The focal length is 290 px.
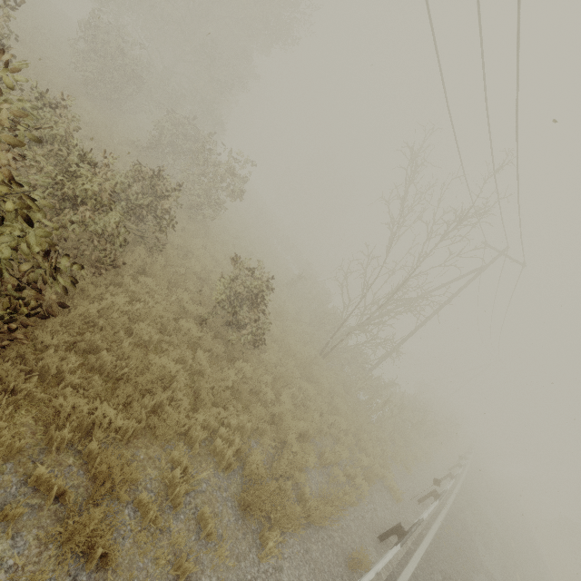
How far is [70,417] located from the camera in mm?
3975

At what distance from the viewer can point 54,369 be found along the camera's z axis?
4.17 metres

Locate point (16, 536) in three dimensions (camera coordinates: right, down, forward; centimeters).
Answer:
(-279, 251, 296)

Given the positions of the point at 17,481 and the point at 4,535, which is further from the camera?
the point at 17,481

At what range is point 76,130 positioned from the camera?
6.32 metres

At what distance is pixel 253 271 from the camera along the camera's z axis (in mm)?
8672

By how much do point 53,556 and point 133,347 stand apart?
12.0ft

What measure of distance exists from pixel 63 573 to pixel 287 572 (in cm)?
358

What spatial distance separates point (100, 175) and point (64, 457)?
15.4 feet

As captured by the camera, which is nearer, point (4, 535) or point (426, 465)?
point (4, 535)

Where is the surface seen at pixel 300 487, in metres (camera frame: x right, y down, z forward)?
(0.22, 4.61, 6.78)

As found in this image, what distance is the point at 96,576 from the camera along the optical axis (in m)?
3.20

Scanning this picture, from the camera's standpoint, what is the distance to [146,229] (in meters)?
9.73

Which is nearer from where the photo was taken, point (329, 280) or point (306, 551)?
point (306, 551)

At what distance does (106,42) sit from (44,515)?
20567 millimetres

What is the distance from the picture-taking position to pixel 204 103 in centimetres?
2191

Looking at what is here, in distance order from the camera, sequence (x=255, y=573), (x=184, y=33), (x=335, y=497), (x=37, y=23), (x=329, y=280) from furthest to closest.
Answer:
1. (x=329, y=280)
2. (x=184, y=33)
3. (x=37, y=23)
4. (x=335, y=497)
5. (x=255, y=573)

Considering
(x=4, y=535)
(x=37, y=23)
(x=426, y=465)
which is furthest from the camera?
(x=37, y=23)

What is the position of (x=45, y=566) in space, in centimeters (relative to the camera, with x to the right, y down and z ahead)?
(-250, 281, 297)

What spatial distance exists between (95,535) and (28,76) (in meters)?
16.1

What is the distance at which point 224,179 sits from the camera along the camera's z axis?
1378 cm
